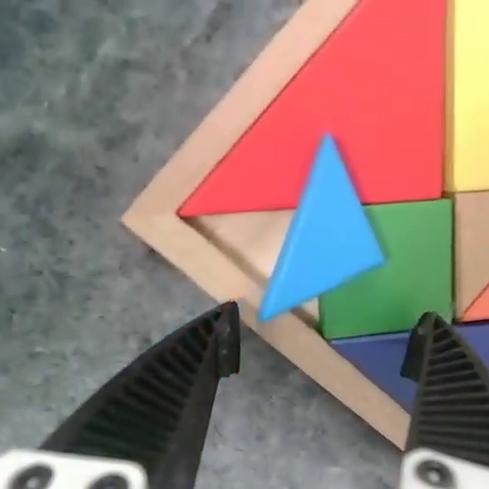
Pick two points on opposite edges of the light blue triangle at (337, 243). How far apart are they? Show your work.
True size: about 2.7 cm
Endpoints: (289, 226), (384, 261)
Apparent size = sqrt((384 - 289)^2 + (261 - 226)^2) = 101 px
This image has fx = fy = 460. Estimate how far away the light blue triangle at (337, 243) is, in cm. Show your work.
Depth = focal length * true size / apparent size = 460 * 2.7 / 101 = 12.3 cm
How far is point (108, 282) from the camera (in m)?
0.13
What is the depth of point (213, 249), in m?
0.12
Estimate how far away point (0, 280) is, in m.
0.12
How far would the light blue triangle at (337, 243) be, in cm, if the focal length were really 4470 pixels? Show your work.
Depth = focal length * true size / apparent size = 4470 * 2.7 / 101 = 119.5 cm
